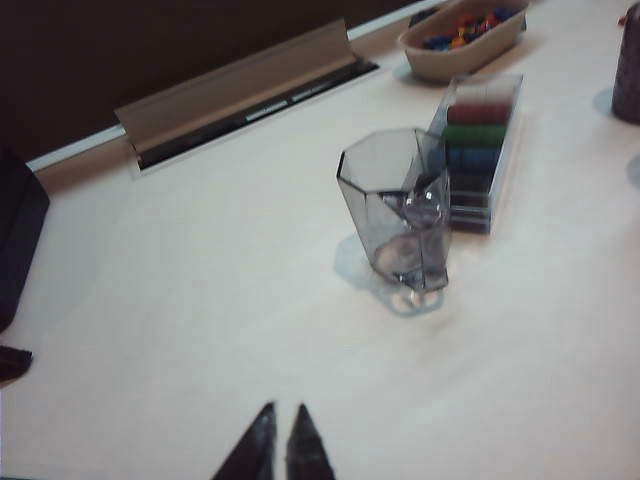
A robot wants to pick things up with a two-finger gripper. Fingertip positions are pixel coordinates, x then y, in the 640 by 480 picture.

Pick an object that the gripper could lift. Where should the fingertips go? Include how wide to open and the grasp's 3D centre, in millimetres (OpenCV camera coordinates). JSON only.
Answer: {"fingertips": [[336, 207], [460, 185]], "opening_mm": 90, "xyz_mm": [50, -32, 330]}

